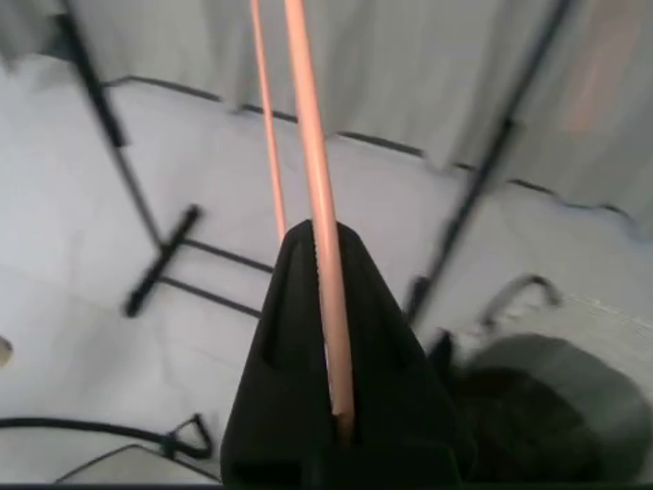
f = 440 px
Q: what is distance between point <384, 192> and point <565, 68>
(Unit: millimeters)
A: roughly 591 mm
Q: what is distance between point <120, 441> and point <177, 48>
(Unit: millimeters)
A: roughly 1357 mm
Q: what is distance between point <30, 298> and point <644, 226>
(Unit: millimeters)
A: roughly 1838 mm
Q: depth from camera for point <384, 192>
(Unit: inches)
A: roughly 58.6 in
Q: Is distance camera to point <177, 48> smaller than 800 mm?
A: no
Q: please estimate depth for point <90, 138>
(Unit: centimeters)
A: roughly 155.2 cm
